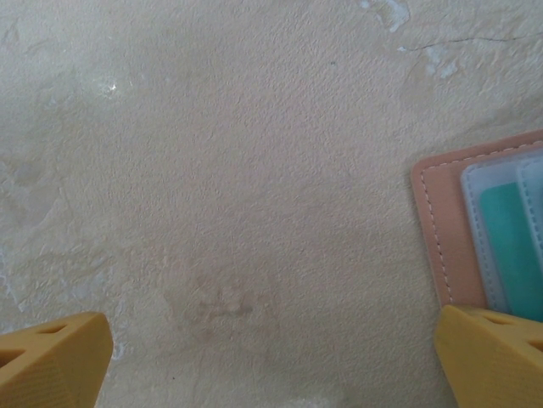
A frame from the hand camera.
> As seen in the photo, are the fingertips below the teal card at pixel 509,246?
Yes.
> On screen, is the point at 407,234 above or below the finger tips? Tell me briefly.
The point at 407,234 appears above the finger tips in the image.
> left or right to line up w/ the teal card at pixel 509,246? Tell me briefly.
My answer: right.
